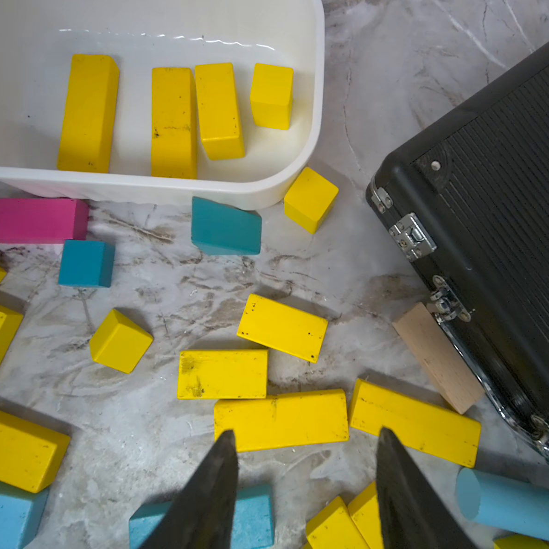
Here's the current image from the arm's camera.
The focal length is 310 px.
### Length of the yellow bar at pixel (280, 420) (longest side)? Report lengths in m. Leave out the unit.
0.090

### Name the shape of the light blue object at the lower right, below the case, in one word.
Cylinder

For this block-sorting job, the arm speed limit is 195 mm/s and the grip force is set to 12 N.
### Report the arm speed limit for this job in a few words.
195 mm/s

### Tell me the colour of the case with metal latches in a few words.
Black with silver latches

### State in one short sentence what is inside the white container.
Four yellow blocks are inside the white container.

